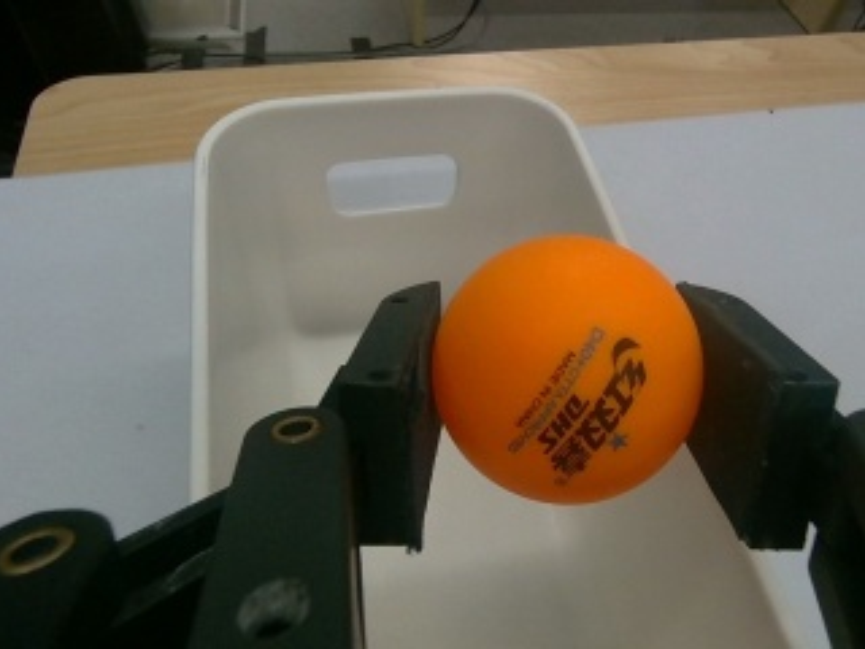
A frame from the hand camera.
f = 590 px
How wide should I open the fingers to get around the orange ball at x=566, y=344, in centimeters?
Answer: Something like 4.1 centimeters.
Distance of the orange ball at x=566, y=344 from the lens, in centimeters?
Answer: Close to 8.2 centimeters.
